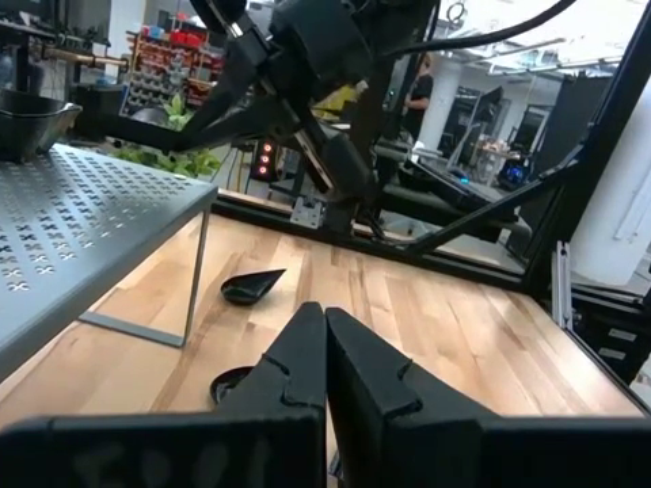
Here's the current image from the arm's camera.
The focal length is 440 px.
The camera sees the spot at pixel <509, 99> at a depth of 3.57 metres.
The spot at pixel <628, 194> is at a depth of 3.38 metres.
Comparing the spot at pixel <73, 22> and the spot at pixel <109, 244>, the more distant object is the spot at pixel <73, 22>.
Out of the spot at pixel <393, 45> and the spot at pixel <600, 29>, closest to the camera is the spot at pixel <393, 45>.
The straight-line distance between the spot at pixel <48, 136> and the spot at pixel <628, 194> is 3.92 metres.
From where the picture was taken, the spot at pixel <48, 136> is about 0.30 metres away.
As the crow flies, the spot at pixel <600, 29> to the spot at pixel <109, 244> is 4.05 metres.
